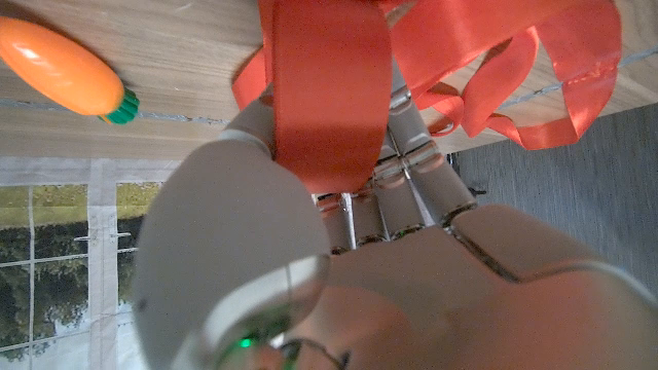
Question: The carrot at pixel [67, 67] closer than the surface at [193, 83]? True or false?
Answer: True

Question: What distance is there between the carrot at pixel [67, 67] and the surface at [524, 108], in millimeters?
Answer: 480 mm

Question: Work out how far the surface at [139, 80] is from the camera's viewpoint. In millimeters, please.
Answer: 200 mm

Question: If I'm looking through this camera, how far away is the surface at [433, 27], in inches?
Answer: 5.2 in

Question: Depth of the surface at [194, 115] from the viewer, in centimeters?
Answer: 27.9 cm

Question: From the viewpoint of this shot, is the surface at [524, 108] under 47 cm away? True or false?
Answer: True

